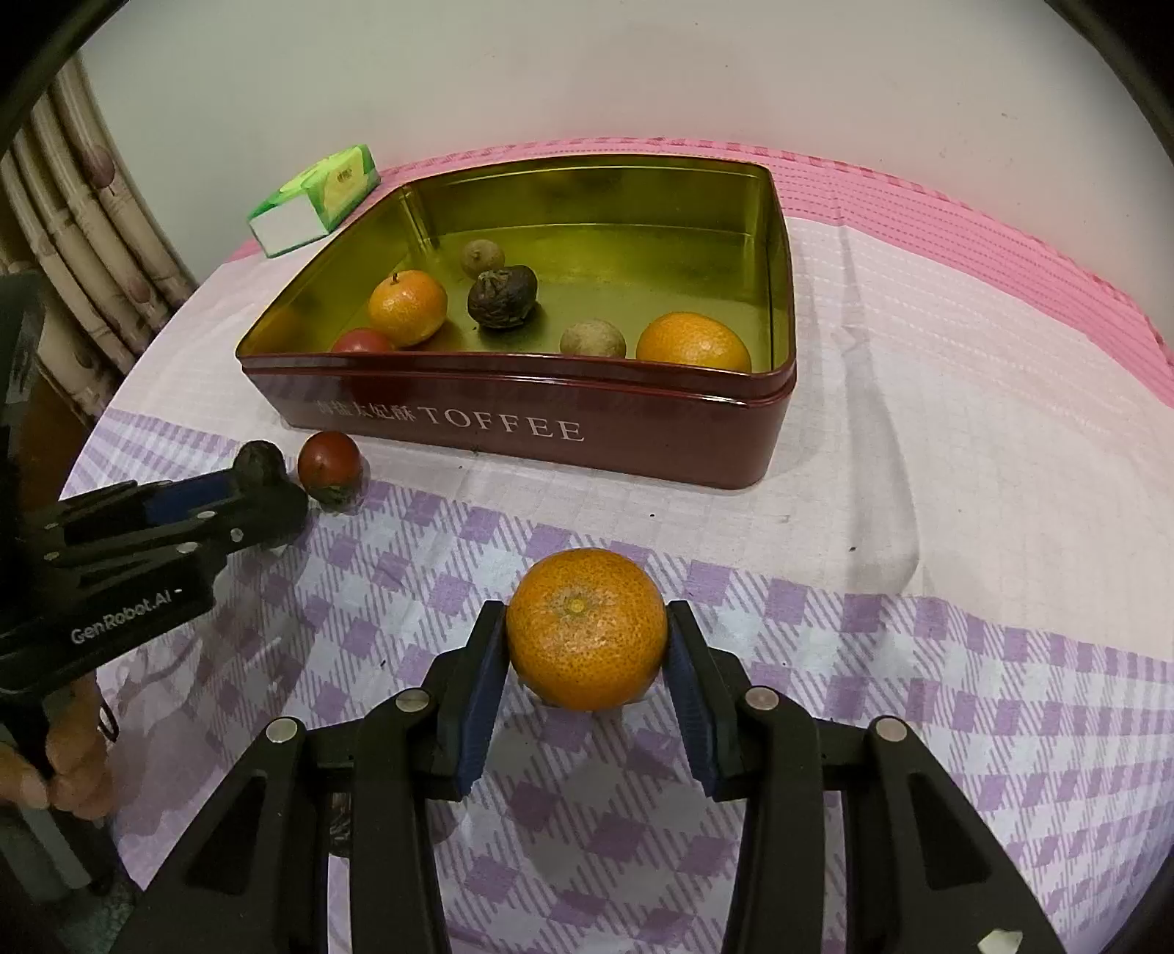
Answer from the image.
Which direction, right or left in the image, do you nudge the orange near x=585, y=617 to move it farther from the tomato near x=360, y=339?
right

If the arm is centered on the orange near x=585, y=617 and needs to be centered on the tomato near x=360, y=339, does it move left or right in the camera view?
left

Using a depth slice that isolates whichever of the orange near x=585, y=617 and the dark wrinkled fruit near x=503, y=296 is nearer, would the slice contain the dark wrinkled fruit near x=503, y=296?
no

